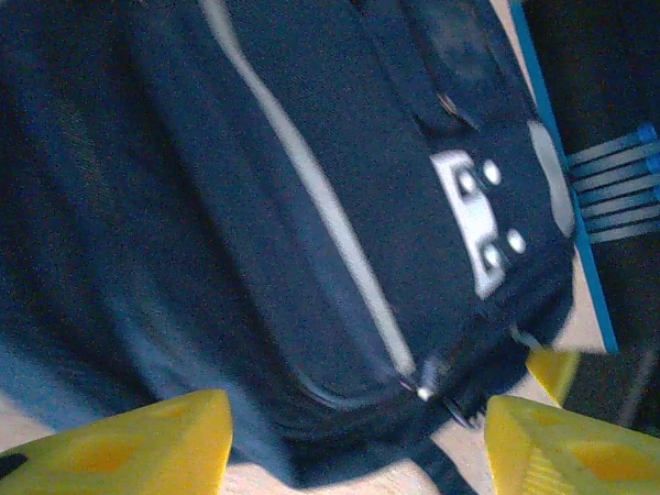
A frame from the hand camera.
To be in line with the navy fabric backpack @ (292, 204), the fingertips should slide 1.4 in left.
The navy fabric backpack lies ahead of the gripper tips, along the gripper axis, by 5.7 in.
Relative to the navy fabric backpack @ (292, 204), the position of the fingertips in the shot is lower.
